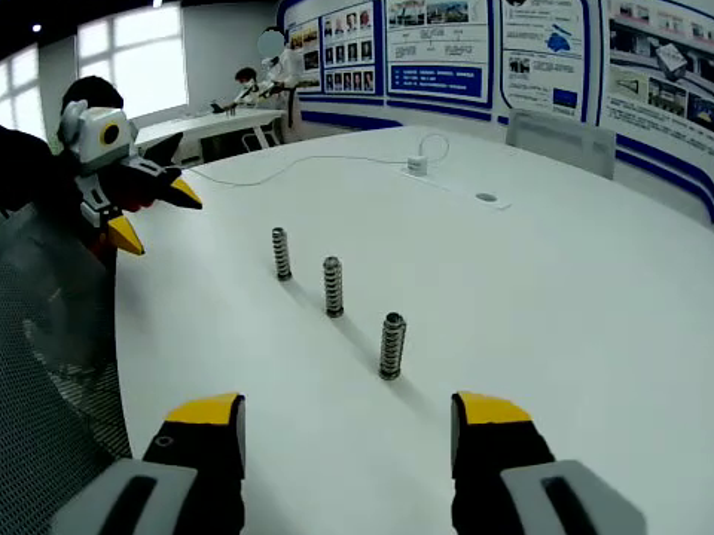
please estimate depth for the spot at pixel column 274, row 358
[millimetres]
That's 247 millimetres.
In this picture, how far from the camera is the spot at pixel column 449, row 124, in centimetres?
Maybe 235.0 centimetres.
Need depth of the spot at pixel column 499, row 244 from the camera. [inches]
Roughly 15.6 inches from the viewpoint.
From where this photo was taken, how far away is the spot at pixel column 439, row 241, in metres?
Close to 0.405 metres.
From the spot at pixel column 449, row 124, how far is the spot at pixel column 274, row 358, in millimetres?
Just about 2599 millimetres.
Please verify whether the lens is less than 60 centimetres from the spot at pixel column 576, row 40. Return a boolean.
False
